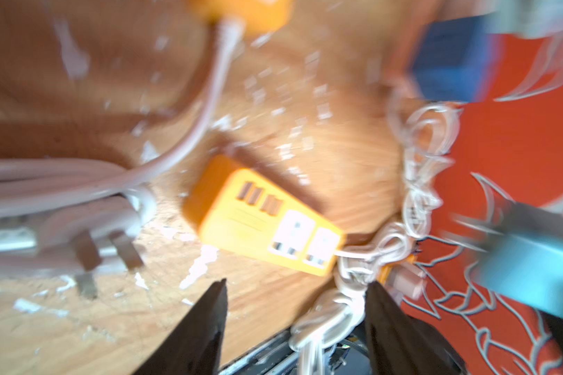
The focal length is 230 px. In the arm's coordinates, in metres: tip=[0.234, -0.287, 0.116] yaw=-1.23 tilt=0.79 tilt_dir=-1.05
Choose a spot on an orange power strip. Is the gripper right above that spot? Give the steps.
Orange power strip: at (266, 224)
Where the gripper would land: (215, 221)
Offset right in the image ~ 0.037 m
Offset up in the image ~ -0.018 m
Image right, in the arm's axes = (cos(yaw), sin(yaw)) = (cos(-1.23), sin(-1.23)) = (0.334, -0.942)
Image up, in the arm's axes = (-sin(yaw), cos(yaw)) = (0.942, 0.334)
Move = offset right * image right + offset up * image up = 0.037 * (0.334, -0.942) + (-0.018) * (0.942, 0.334) = (-0.005, -0.041) m
Target = tip + move = (0.234, -0.287) + (-0.005, -0.041) = (0.229, -0.328) m
Length of the move = sqrt((-0.005)**2 + (-0.041)**2) = 0.041 m
Lined up (within 0.02 m)? 0.041 >= 0.02, so no
